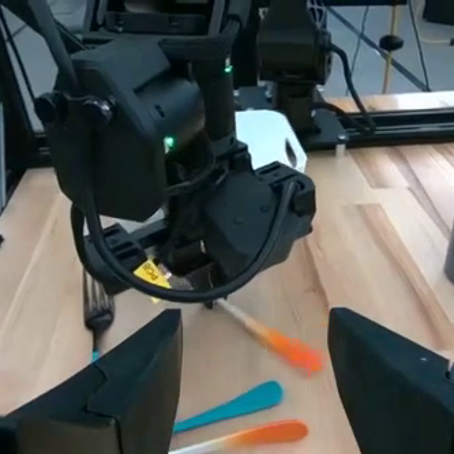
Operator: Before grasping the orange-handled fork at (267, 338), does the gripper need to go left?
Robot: no
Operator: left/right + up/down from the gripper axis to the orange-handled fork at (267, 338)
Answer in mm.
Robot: 27 mm right, 133 mm down
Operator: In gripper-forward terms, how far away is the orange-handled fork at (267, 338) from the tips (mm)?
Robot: 205 mm
